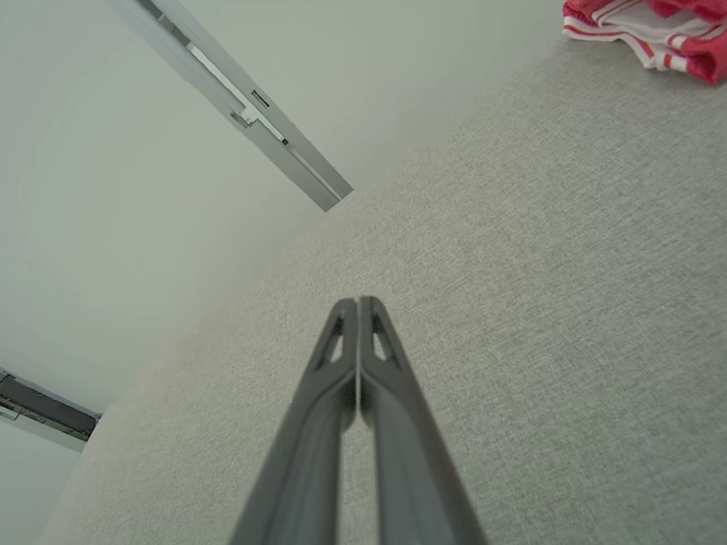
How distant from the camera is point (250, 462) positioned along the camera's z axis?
275mm

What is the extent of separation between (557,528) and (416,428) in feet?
0.414

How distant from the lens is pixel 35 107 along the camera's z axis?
0.676 m

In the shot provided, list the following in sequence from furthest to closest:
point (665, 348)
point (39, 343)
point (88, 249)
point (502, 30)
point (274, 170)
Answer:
1. point (39, 343)
2. point (88, 249)
3. point (274, 170)
4. point (502, 30)
5. point (665, 348)

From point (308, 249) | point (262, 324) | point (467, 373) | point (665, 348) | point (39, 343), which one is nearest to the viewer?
point (665, 348)

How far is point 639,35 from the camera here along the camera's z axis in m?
0.264

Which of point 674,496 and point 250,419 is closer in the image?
point 674,496

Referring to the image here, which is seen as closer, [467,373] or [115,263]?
[467,373]

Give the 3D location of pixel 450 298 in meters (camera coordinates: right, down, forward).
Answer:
(0.052, 0.016, 0.243)

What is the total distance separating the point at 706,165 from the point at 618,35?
15.8 centimetres

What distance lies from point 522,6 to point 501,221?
0.568 metres

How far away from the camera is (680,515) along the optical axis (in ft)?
0.428

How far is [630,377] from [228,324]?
396mm

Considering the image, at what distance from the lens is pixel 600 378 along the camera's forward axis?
167 mm

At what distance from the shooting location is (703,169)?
0.622 feet

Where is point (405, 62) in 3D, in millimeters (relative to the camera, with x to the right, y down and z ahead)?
(69, -349, 677)

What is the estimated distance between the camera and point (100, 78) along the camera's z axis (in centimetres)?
65.9

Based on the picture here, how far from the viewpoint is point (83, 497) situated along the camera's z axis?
1.483ft

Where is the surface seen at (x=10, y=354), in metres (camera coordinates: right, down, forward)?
(-0.963, 0.224, 1.031)

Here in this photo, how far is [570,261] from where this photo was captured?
0.678 feet

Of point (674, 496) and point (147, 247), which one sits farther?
point (147, 247)

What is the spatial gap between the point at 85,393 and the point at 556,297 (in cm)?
136.3

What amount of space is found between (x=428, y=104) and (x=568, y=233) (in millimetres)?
574
